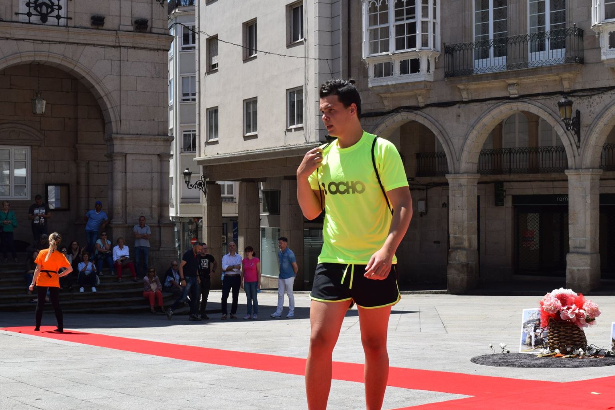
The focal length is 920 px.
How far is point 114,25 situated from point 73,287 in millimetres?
6837

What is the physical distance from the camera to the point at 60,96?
2507 centimetres

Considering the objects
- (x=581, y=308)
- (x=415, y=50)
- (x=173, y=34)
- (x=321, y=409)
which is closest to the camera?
(x=321, y=409)

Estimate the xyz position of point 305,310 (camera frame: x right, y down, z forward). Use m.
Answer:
(-0.05, 2.56, 22.34)

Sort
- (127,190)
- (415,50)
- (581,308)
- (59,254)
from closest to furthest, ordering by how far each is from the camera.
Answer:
(581,308)
(59,254)
(127,190)
(415,50)

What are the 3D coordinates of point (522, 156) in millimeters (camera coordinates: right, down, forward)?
(7349, -1657, 31690)

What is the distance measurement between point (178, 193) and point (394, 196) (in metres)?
49.5

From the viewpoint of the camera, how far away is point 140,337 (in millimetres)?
14435

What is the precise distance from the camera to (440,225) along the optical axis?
33.1 meters

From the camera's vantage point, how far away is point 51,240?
585 inches

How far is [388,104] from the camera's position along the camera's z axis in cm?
3009

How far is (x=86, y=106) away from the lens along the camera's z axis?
25.4 m

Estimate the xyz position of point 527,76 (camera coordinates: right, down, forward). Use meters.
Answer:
(6.32, -3.69, 26.58)

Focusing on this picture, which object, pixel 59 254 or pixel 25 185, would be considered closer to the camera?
pixel 59 254

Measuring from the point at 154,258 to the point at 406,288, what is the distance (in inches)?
439

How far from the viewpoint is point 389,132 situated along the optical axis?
3156 centimetres

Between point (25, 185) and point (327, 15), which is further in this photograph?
point (327, 15)

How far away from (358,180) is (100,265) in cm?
1794

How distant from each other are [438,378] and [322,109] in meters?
4.10

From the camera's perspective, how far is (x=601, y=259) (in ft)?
101

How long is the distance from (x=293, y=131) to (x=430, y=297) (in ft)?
27.9

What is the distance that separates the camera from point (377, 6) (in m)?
29.7

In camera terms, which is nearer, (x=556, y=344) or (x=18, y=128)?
(x=556, y=344)
